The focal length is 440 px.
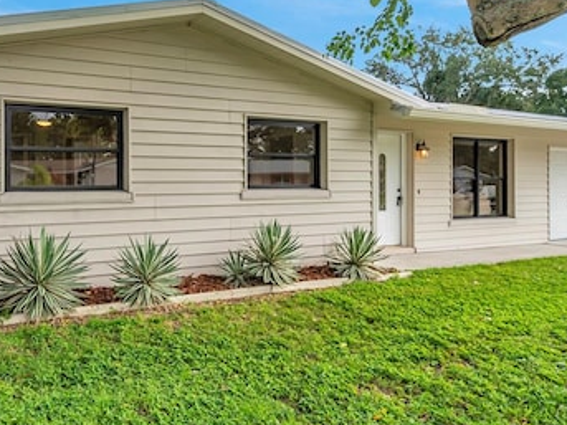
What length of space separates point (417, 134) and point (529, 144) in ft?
10.4

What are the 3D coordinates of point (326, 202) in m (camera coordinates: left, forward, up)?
(-0.58, 7.06, 0.18)

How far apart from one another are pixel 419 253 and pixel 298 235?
310 cm

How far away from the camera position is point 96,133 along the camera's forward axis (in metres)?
5.07

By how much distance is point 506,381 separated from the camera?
3793 mm

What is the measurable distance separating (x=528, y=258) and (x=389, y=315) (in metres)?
4.89

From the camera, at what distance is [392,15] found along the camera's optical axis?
16.4ft

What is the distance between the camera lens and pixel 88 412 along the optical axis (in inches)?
105

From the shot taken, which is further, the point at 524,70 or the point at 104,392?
the point at 524,70

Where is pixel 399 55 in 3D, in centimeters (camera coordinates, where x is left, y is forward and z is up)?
(-136, 574, 196)

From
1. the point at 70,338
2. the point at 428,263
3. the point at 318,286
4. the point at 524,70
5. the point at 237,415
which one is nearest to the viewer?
the point at 237,415

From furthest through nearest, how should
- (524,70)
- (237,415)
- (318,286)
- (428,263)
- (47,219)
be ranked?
(524,70)
(428,263)
(318,286)
(47,219)
(237,415)

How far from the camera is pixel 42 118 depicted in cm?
463

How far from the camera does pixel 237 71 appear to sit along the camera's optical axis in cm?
600

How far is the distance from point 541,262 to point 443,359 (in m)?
5.40

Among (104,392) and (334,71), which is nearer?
(104,392)

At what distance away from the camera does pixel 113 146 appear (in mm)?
5187

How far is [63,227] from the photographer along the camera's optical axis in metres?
4.79

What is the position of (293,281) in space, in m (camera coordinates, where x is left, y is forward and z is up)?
(-0.07, 6.03, -0.88)

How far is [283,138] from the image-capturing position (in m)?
6.78

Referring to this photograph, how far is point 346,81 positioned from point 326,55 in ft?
2.10

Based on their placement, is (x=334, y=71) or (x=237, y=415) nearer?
(x=237, y=415)

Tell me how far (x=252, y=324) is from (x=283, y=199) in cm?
246
